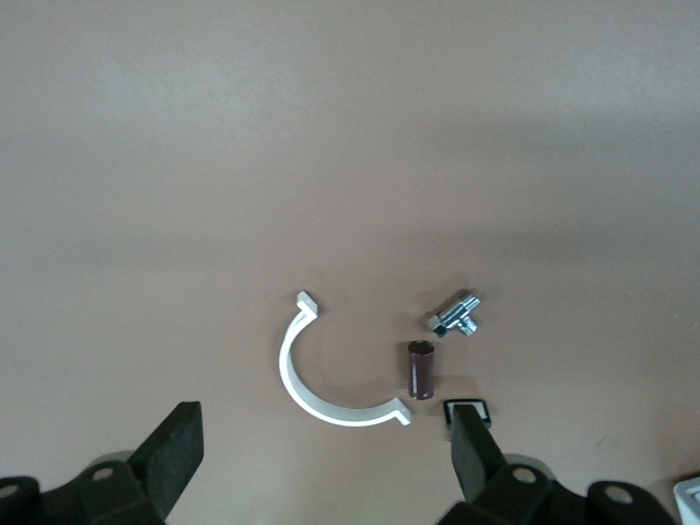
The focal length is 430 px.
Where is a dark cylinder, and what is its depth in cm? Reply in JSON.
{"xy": [421, 352], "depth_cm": 46.2}
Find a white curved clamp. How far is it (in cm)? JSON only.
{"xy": [334, 415], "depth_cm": 50.5}
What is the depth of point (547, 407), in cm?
50.6
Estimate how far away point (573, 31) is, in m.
0.37
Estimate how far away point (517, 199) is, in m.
0.42
